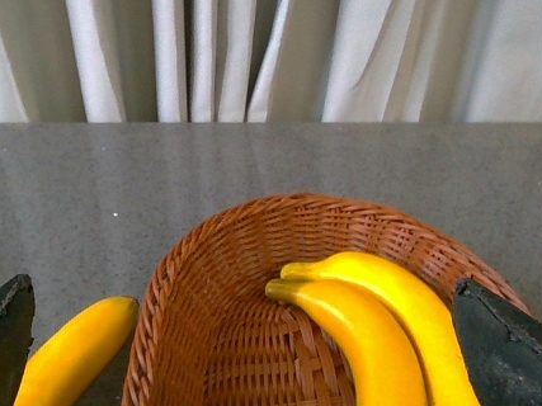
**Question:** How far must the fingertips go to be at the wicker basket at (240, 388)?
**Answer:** ~9.9in.

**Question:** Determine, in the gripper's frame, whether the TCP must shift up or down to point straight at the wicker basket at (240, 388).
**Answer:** Down.

